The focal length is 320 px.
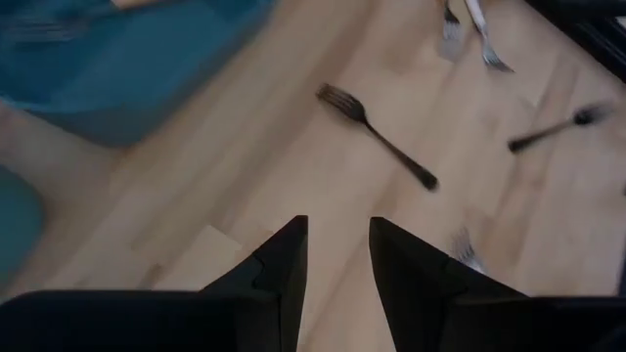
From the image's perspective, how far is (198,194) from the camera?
289 mm

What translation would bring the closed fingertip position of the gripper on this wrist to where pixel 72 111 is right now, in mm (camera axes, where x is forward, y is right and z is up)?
(61, -142, 56)

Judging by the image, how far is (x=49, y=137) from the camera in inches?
10.50

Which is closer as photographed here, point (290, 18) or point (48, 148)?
point (48, 148)

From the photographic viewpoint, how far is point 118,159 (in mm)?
277

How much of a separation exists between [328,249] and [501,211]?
225 mm

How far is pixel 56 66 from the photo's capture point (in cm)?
27.6

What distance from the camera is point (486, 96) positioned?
41.7 cm

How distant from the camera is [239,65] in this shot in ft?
1.084

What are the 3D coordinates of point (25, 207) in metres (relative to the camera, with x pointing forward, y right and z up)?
(0.245, -0.226, -0.022)

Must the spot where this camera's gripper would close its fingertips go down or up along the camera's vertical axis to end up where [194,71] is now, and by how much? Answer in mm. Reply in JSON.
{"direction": "up", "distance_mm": 107}

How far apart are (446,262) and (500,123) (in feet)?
1.357

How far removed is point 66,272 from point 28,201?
6.3cm

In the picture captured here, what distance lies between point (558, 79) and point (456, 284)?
1.809 feet

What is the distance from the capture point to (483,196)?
0.378m

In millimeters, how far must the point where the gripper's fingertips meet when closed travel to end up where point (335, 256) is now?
209

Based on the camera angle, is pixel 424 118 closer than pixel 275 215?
No

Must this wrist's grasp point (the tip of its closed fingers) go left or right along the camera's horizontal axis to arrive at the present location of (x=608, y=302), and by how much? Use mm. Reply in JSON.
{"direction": "right", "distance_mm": 23}

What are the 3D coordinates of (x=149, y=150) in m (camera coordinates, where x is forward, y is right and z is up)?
(0.286, -0.151, 0.027)

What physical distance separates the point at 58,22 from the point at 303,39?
0.233m

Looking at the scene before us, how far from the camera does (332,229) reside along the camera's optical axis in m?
0.316

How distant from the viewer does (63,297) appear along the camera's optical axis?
36mm

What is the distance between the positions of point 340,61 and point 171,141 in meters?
0.206

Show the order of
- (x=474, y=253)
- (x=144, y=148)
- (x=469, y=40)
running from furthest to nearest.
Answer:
(x=469, y=40), (x=474, y=253), (x=144, y=148)

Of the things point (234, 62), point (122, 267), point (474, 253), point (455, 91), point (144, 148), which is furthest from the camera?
point (455, 91)

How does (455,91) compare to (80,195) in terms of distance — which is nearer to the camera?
(80,195)

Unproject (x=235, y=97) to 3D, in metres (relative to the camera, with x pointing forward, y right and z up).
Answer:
(0.321, -0.081, 0.083)
